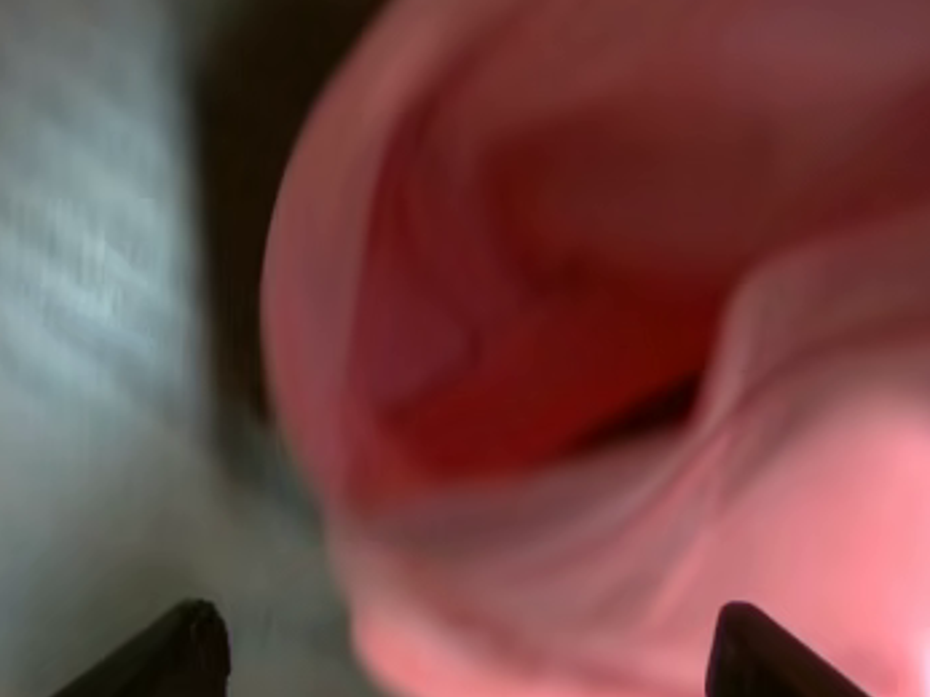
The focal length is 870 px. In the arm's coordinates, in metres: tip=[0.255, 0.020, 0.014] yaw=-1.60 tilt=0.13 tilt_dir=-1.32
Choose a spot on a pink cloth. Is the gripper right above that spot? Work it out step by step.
Pink cloth: at (808, 132)
Going straight down, the gripper lands at: (426, 523)
Gap right in the image ≈ 0.046 m
Gap up in the image ≈ 0.050 m
Image right, in the arm's axes = (cos(yaw), sin(yaw)) = (cos(-1.60), sin(-1.60)) = (-0.029, -1.000)
Image up, in the arm's axes = (-sin(yaw), cos(yaw)) = (1.000, -0.029)
Move = gap right * image right + gap up * image up = 0.046 * (-0.029, -1.000) + 0.050 * (1.000, -0.029) = (0.049, -0.047) m
New position = tip + move = (0.255, 0.020) + (0.049, -0.047) = (0.304, -0.027) m
Distance to move = sqrt(0.049^2 + (-0.047)^2) = 0.068 m
Lined up (within 0.02 m)? 0.068 >= 0.02, so no
